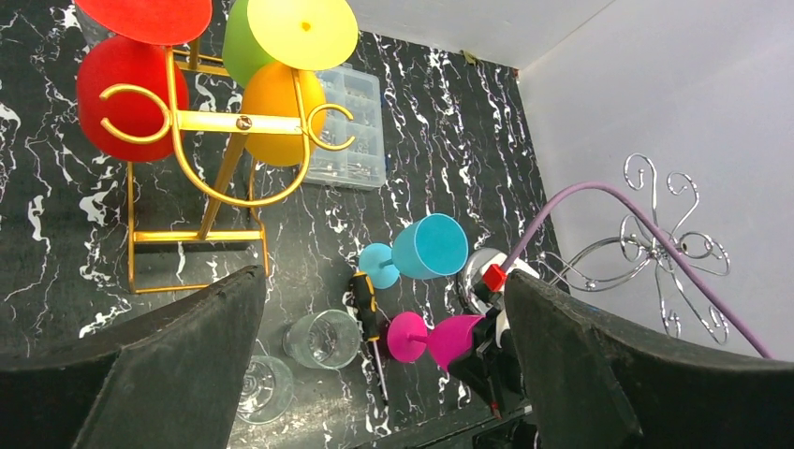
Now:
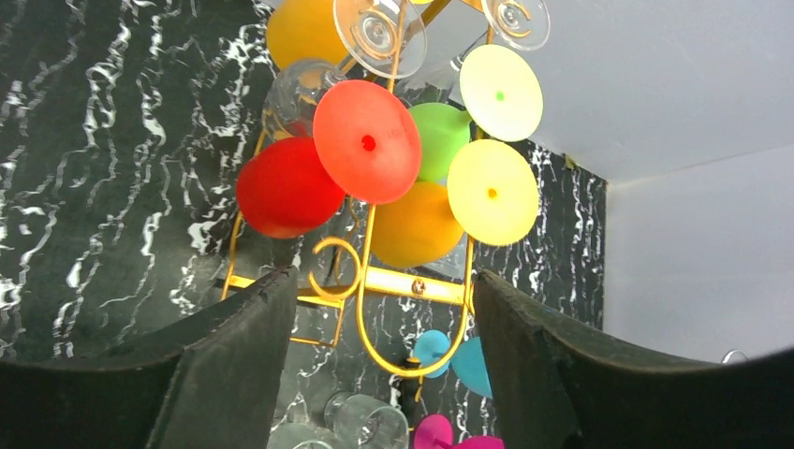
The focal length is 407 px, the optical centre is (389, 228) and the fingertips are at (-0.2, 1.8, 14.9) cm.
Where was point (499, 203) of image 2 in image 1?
[315, 33]
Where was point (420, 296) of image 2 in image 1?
[249, 131]
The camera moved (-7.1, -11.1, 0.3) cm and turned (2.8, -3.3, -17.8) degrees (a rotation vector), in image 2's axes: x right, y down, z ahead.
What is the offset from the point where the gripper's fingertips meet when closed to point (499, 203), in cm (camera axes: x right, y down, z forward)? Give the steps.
Same point in image 1: (315, 33)
Lens distortion: small
Corrected for the turn = (315, 33) rotated by (-2.8, 3.3, 17.8) degrees = (398, 48)
Shift in y = 48 - 203 = -155 px
Pixels from centre = 48 - 228 = -180 px
Depth = (focal length * move down - pixels from centre * move ahead) / shift = (407 * (-11.1) - (-180) * 0.3) / (-155) = (-4517.7 - (-54)) / (-155) = -4463.7 / (-155) = 28.8 cm
Right of the camera = (x - centre x) * depth / focal length = (499 - 389) * 28.8 / 407 = 7.8 cm
Down from the camera = (y - centre y) * depth / focal length = (203 - 228) * 28.8 / 407 = -1.8 cm
Offset = (right, down, depth) - fingertips = (7.8, -1.8, 28.8) - (-0.2, 1.8, 14.9) = (8.0, -3.6, 13.9) cm
If I closed now, would that point be between the fingertips? no
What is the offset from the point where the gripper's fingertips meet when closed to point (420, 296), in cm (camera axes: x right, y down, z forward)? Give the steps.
Same point in image 1: (249, 131)
Lens distortion: small
Corrected for the turn = (249, 131) rotated by (-2.8, 3.3, 17.8) degrees = (308, 119)
Shift in y = 119 - 296 = -177 px
Pixels from centre = 119 - 228 = -109 px
Depth = (focal length * move down - pixels from centre * move ahead) / shift = (407 * (-11.1) - (-109) * 0.3) / (-177) = (-4517.7 - (-32.7)) / (-177) = -4485 / (-177) = 25.3 cm
Right of the camera = (x - centre x) * depth / focal length = (420 - 389) * 25.3 / 407 = 1.9 cm
Down from the camera = (y - centre y) * depth / focal length = (296 - 228) * 25.3 / 407 = 4.2 cm
Offset = (right, down, depth) - fingertips = (1.9, 4.2, 25.3) - (-0.2, 1.8, 14.9) = (2.1, 2.4, 10.4) cm
If I closed now, would that point be between the fingertips? no
